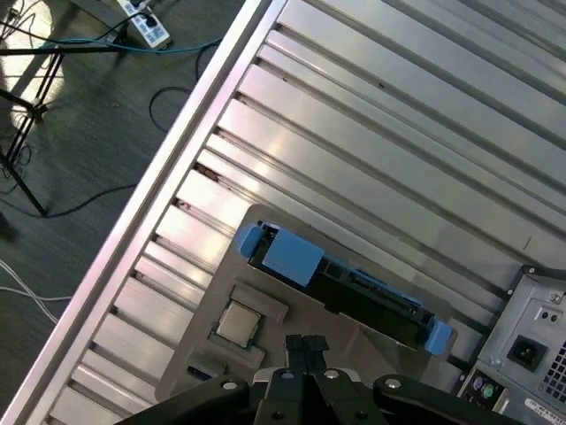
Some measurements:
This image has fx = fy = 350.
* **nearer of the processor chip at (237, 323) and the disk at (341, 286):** The disk
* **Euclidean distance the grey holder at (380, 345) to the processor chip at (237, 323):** 5.3 inches
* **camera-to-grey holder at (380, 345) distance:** 12.9 inches
